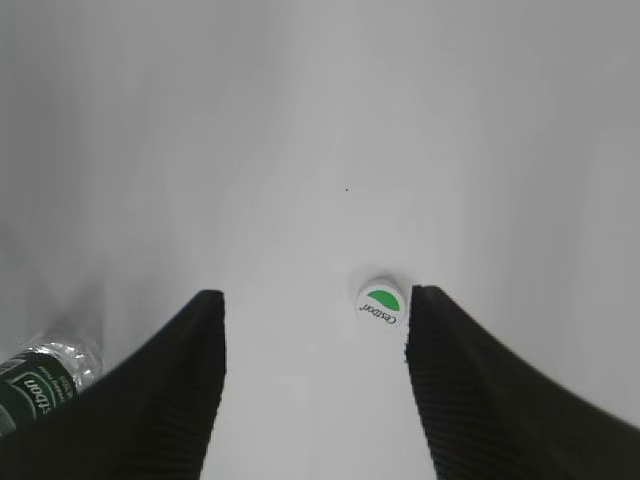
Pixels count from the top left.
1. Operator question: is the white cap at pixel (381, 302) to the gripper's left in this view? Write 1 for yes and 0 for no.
0
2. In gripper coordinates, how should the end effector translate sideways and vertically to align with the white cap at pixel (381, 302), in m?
Right 0.042m and down 0.099m.
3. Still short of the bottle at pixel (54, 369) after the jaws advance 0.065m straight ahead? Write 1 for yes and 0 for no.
1
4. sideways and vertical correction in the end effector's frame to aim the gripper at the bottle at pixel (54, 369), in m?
Left 0.169m and down 0.147m.
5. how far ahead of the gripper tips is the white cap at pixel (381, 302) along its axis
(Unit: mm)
156mm.
